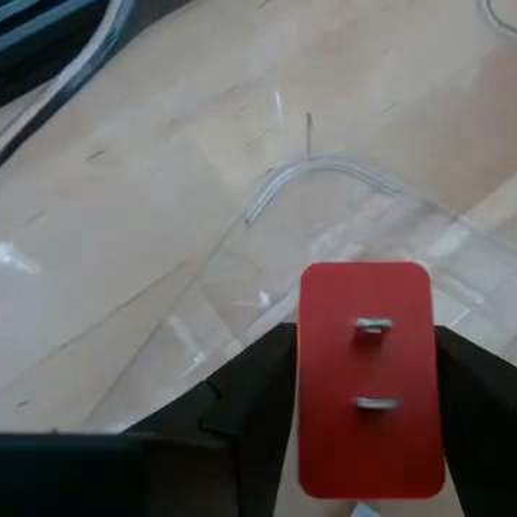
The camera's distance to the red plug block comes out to 9cm.
